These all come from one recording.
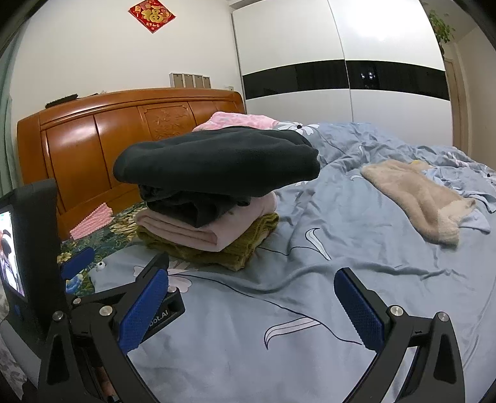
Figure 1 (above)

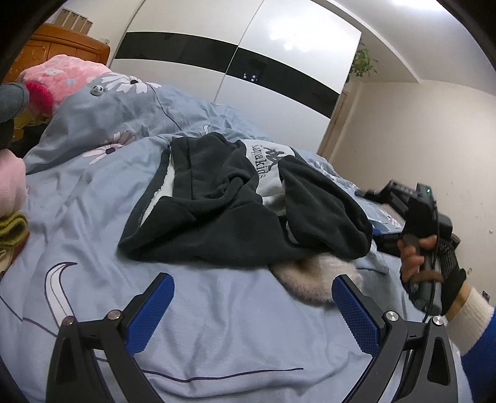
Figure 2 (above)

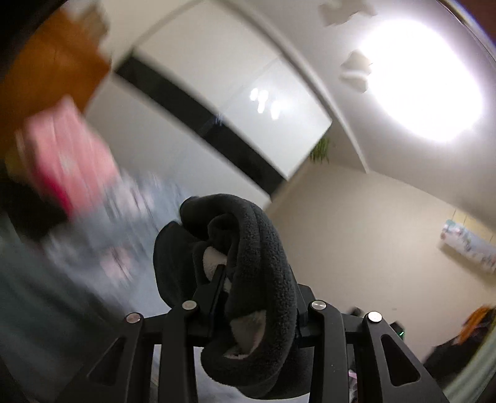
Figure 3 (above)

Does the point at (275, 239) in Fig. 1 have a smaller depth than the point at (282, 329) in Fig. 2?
No.
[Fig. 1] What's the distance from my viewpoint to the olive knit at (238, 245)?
0.334 m.
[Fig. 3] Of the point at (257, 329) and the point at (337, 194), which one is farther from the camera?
The point at (337, 194).
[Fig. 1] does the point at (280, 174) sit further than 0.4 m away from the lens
No.
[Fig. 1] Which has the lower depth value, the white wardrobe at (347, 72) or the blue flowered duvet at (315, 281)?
The blue flowered duvet.
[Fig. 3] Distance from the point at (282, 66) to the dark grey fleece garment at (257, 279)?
2.184 m.
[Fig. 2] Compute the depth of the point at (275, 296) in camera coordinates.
0.199 m.
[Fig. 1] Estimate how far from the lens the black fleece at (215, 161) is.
0.251 m.
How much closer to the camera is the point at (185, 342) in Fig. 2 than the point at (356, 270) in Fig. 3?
1.977 m.
